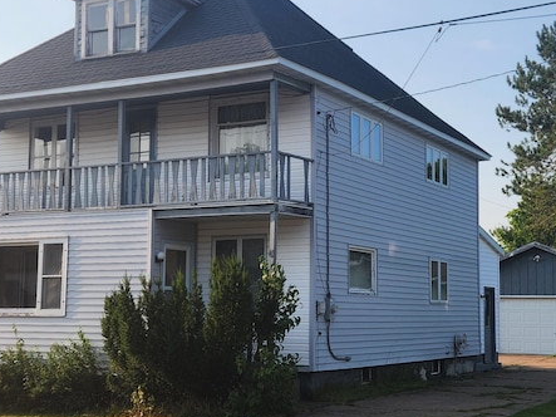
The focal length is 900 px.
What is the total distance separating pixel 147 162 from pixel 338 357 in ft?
17.3

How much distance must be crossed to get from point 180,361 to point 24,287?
616 centimetres

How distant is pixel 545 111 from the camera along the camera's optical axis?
45.5 m

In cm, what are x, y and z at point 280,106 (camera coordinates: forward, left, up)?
(1775, -5, 202)

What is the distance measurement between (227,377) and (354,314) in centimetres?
458

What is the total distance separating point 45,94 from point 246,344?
7131mm

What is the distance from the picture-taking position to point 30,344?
17.8 metres

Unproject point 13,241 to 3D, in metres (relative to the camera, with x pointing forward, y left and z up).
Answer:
(18.41, 5.38, -0.67)

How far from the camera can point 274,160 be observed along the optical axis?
16.0 meters

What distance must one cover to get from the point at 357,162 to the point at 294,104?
211 cm

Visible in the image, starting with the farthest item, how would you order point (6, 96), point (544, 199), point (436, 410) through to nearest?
point (544, 199) → point (6, 96) → point (436, 410)

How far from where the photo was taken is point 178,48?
59.0 feet

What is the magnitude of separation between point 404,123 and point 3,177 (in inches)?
353

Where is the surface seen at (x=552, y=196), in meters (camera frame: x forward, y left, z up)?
(44.64, -13.77, 0.60)

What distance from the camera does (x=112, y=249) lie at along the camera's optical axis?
56.8ft

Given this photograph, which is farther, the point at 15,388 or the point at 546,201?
the point at 546,201

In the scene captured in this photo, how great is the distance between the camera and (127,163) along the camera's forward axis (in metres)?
17.2

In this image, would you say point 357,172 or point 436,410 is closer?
point 436,410

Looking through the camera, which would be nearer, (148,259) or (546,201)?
(148,259)

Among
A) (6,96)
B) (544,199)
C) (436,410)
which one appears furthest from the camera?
(544,199)

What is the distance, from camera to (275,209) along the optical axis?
627 inches

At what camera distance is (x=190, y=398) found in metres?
14.5

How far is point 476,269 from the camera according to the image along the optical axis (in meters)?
25.1
